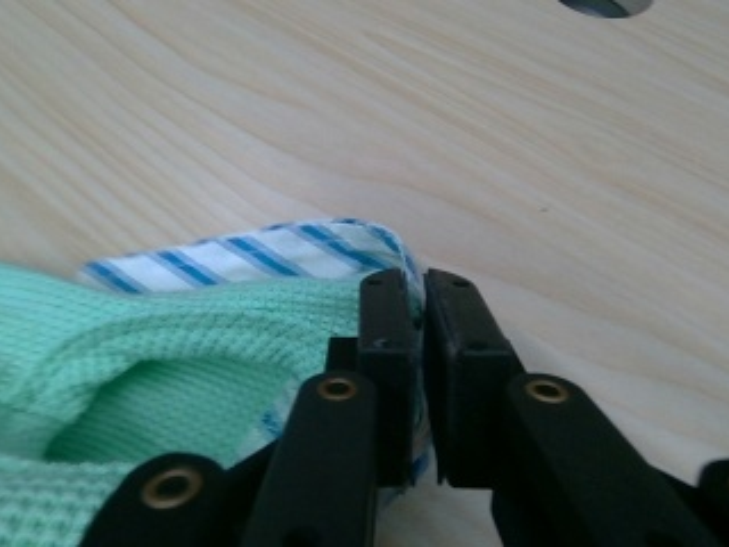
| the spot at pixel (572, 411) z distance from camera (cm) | 6.4 |
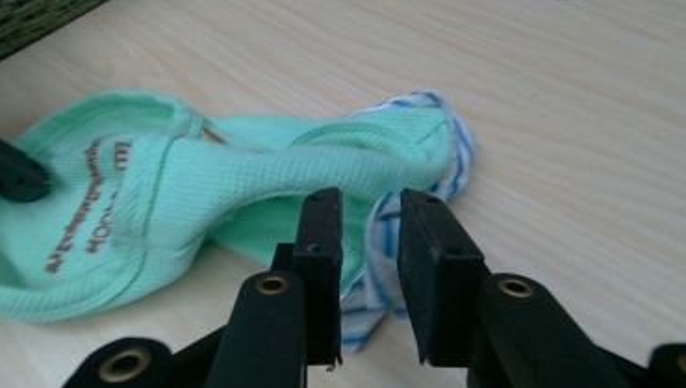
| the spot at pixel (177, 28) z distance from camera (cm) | 30.8 |
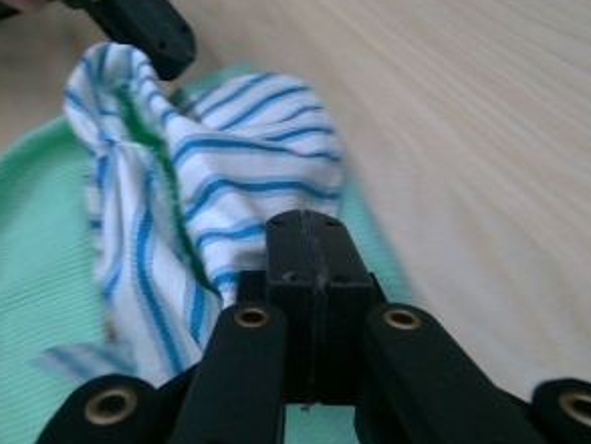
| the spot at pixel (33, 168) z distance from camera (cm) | 18.3 |
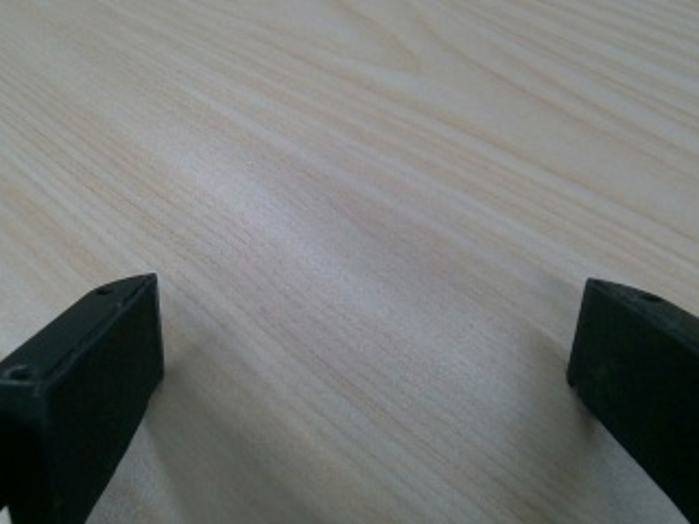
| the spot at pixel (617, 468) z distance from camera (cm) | 9.6 |
